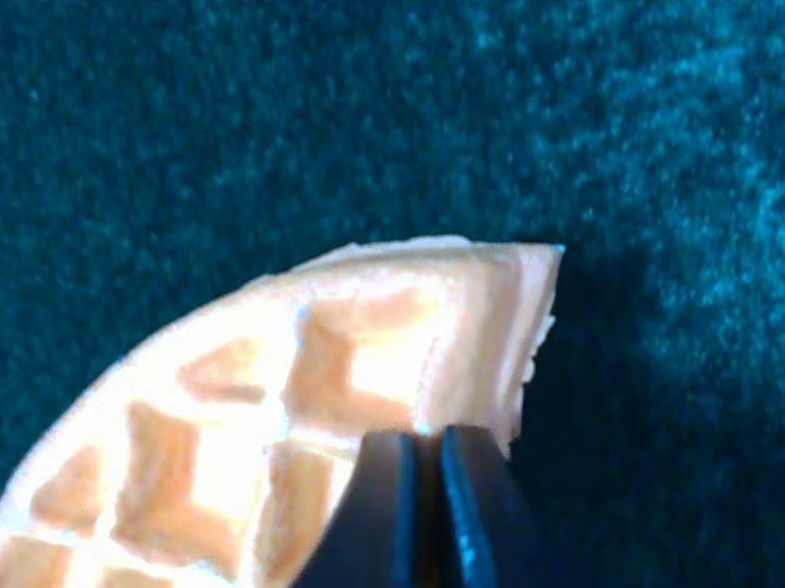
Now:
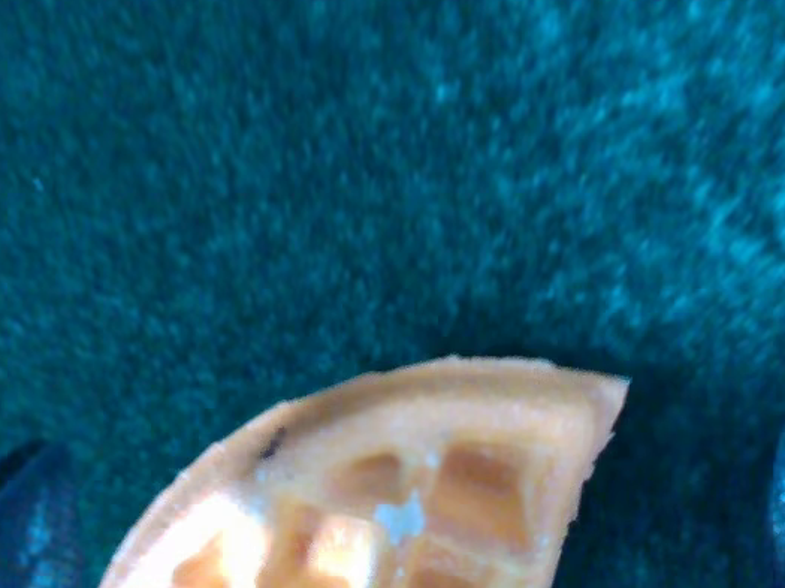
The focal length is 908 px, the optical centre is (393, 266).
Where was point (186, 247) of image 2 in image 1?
[189, 179]
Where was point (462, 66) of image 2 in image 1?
[508, 15]
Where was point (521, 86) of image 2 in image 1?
[568, 42]
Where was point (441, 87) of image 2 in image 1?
[483, 35]
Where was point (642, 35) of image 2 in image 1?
[701, 2]
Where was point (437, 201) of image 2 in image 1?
[466, 156]
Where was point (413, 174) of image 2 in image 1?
[443, 124]
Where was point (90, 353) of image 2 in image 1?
[71, 286]
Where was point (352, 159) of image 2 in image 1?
[379, 101]
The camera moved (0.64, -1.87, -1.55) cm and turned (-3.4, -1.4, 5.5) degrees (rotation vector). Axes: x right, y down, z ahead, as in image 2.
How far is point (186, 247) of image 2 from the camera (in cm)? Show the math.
Match in image 1: (189, 179)
Lens distortion: small
With the camera's turn undone = (189, 179) rotated by (3.4, 1.4, -5.5) degrees = (201, 144)
Disparity in y = 144 - 247 = -103 px
Pixels from centre = 144 - 266 = -122 px
Depth = (focal length * move down - pixels from centre * move ahead) / disparity = (908 * (-1.87) - (-122) * (-1.55)) / (-103) = (-1697.96 - 189.1) / (-103) = -1887.06 / (-103) = 18.3 cm
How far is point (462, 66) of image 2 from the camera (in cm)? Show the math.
Match in image 1: (508, 15)
Lens distortion: small
With the camera's turn undone = (508, 15) rotated by (3.4, 1.4, -5.5) degrees = (505, -56)
Disparity in y = -56 - 66 = -122 px
Pixels from centre = -56 - 266 = -322 px
Depth = (focal length * move down - pixels from centre * move ahead) / disparity = (908 * (-1.87) - (-322) * (-1.55)) / (-122) = (-1697.96 - 499.1) / (-122) = -2197.06 / (-122) = 18.0 cm
